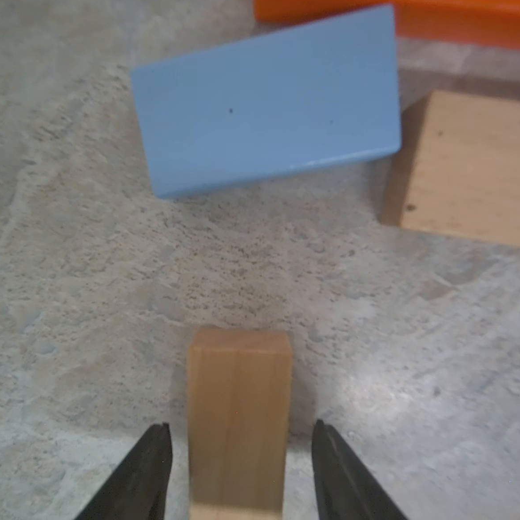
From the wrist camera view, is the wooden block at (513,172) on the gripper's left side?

no

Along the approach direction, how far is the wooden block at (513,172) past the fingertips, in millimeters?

For the fingertips to be even with the wooden block at (513,172), the arm must advance 7 millimeters.

